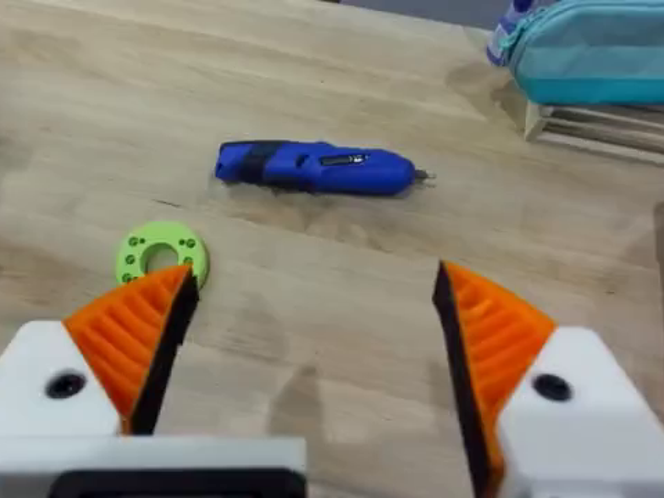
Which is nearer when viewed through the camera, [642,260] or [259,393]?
[259,393]

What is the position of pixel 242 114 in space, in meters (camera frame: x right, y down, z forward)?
(-0.104, -0.157, 0.579)

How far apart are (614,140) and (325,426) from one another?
0.429 meters

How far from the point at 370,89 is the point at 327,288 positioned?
24.9 centimetres

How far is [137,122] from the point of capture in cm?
57.0

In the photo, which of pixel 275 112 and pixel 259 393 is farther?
pixel 275 112

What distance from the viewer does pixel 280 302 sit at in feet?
1.648

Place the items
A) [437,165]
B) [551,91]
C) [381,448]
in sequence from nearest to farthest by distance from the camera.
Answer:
[381,448] → [551,91] → [437,165]

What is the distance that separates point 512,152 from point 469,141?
0.048 m

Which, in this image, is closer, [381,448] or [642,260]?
[381,448]

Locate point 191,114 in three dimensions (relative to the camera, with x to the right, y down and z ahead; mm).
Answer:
(-163, -157, 577)

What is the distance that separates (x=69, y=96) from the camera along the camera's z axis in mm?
580

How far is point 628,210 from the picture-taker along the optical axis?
1.810 feet

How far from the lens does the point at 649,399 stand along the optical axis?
48.4 centimetres

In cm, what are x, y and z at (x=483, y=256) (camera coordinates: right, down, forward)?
(15.3, 0.8, 52.8)

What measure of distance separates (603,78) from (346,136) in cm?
25.8

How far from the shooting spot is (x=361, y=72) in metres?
0.605

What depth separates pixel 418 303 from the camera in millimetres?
508

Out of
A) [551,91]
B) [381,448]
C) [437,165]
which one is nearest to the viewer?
[381,448]

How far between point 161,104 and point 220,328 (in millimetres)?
279

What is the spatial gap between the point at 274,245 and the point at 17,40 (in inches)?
16.98

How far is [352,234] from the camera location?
531 millimetres

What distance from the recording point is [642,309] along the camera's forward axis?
1.687 feet
